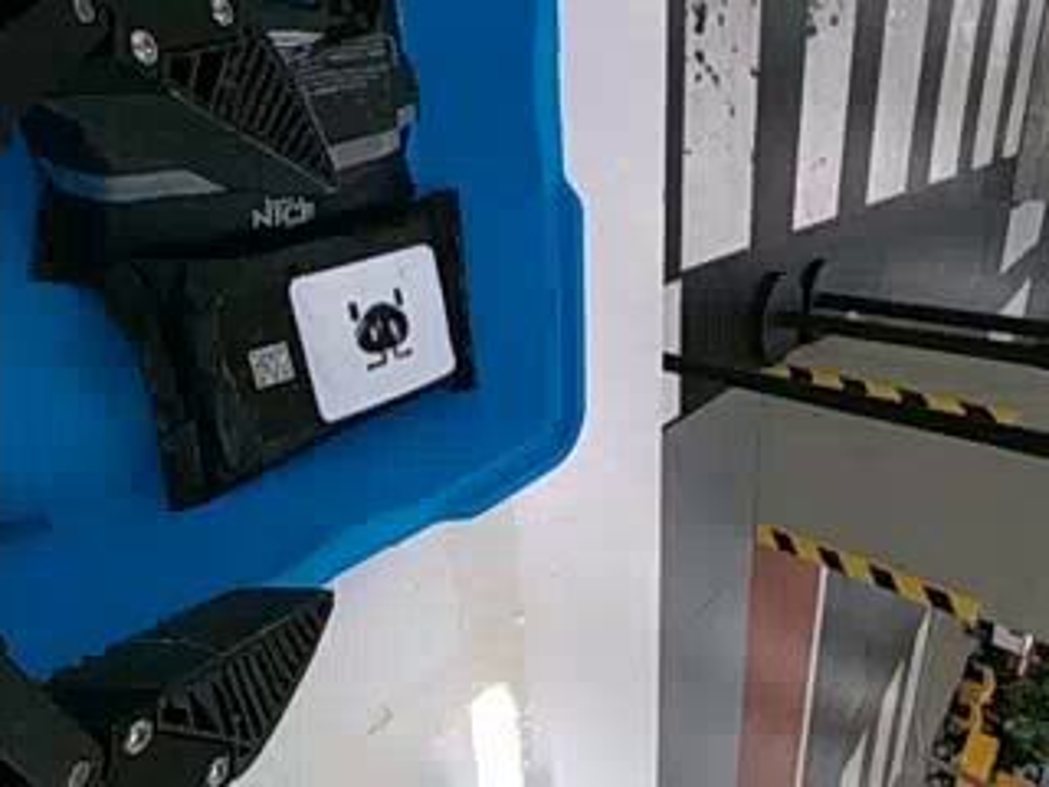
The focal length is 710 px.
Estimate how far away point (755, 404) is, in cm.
251.2
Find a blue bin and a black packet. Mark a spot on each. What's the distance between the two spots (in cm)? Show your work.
Blue bin: at (109, 562), depth ~ 22.5 cm
Black packet: at (201, 306), depth ~ 23.4 cm
Gap across the image ~ 8.7 cm
Depth gap = 23.4 - 22.5 = 0.9 cm
Straight-line distance = sqrt(gap across the image**2 + depth gap**2) = sqrt(8.7**2 + 0.9**2) = 8.7 cm
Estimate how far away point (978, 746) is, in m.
8.415
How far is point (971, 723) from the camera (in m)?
8.701
